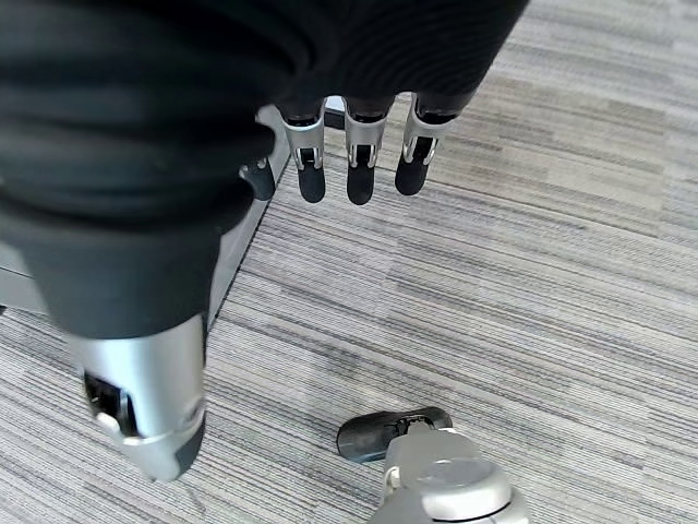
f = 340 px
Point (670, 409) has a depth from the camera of 54 cm.
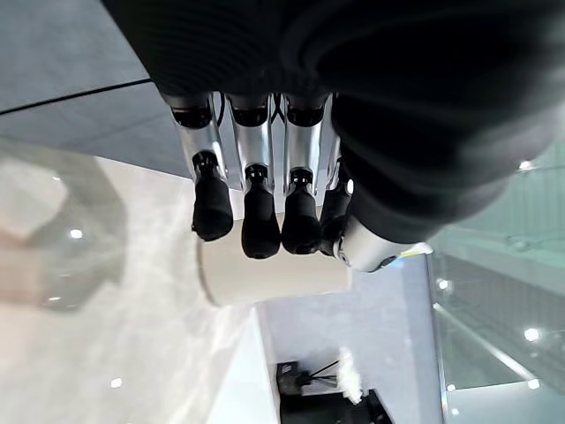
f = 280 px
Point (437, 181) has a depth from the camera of 6 cm.
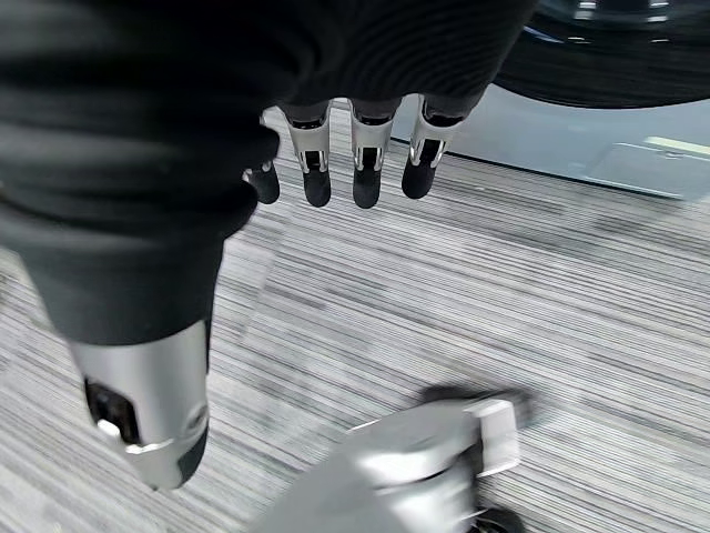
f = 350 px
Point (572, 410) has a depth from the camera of 52 cm.
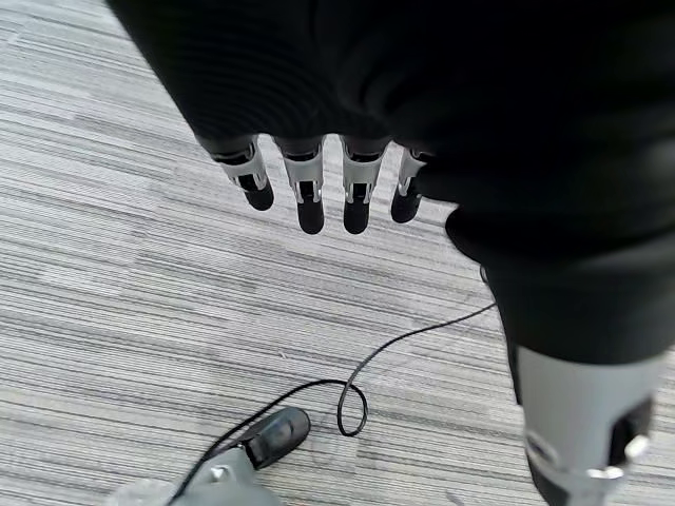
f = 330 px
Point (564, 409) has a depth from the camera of 7 cm.
